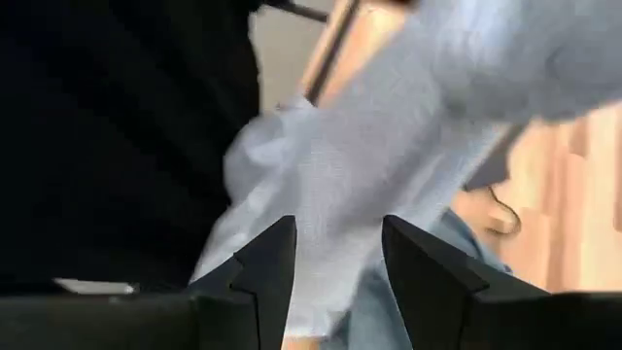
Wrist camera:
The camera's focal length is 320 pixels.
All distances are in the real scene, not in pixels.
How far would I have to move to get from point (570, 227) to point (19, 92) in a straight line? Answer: 64.7 cm
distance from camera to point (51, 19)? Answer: 19.9 cm
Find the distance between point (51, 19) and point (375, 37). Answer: 52.6 cm
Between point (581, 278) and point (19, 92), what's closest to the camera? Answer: point (19, 92)
